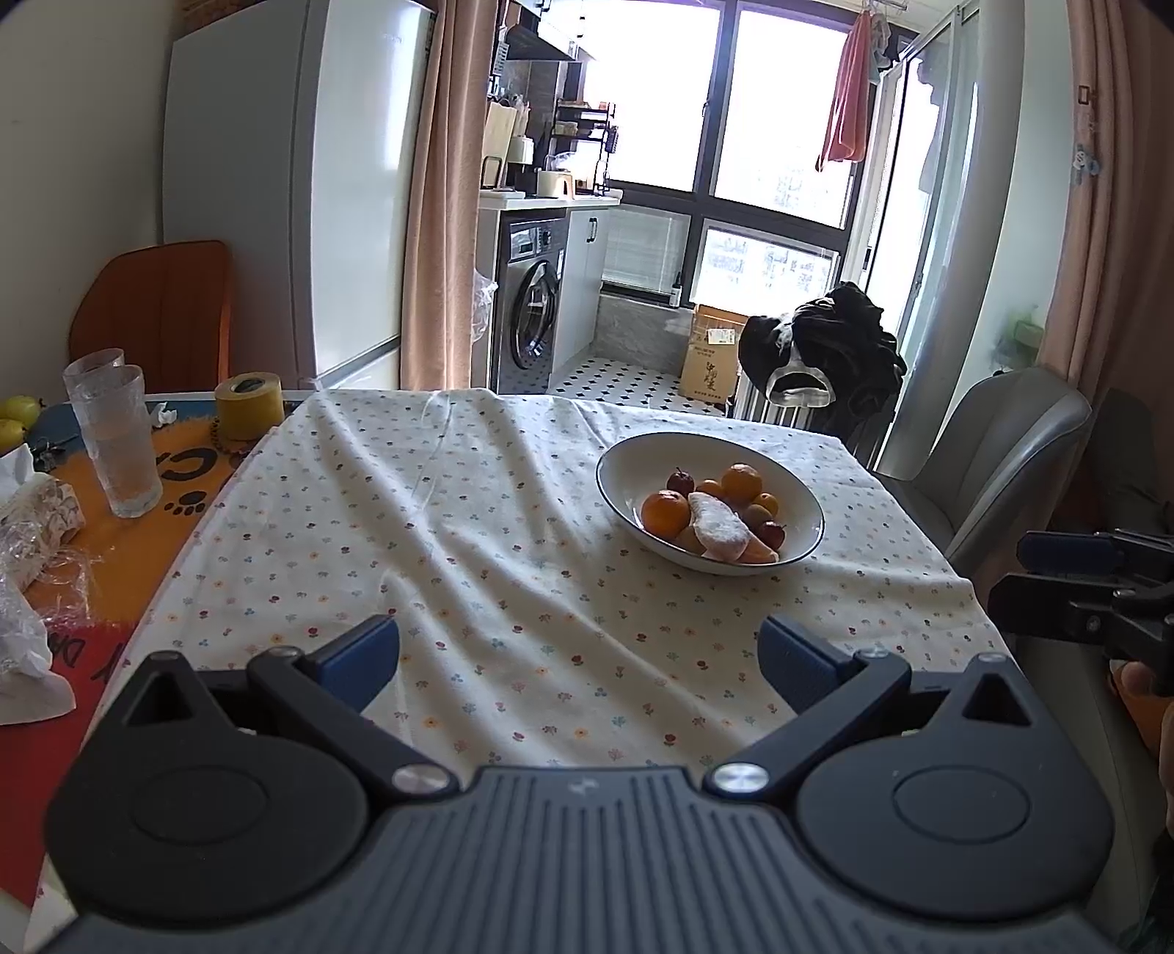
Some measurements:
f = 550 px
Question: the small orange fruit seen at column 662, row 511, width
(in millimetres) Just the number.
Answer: 40

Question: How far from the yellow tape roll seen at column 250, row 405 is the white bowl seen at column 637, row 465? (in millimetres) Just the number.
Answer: 408

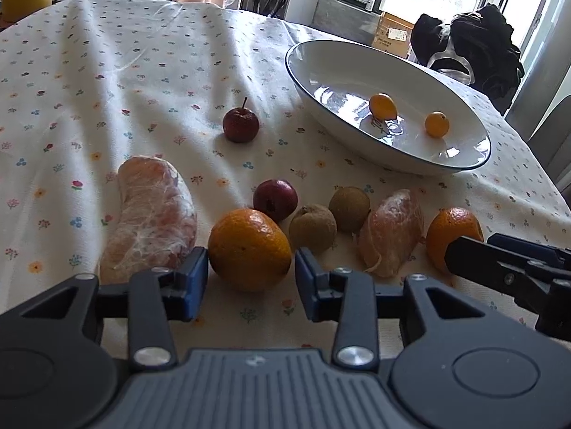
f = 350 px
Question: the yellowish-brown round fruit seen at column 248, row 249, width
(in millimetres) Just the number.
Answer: 36

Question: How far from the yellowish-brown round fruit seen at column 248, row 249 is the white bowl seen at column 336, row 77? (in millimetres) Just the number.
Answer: 254

